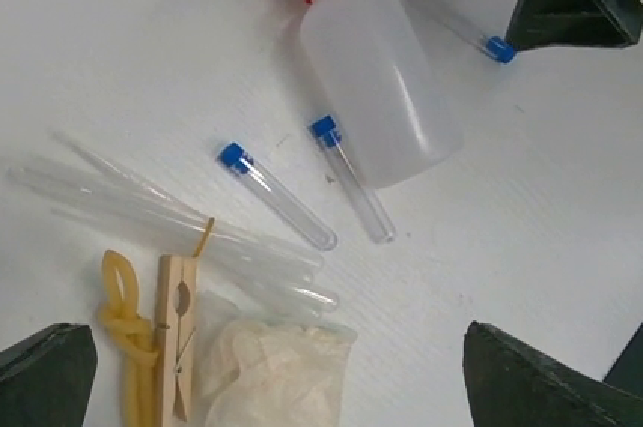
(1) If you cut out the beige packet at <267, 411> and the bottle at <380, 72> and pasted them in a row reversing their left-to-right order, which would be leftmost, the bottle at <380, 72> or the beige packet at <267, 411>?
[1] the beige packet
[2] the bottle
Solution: [2] the bottle
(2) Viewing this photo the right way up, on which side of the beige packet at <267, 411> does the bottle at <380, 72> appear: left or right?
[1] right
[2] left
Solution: [1] right
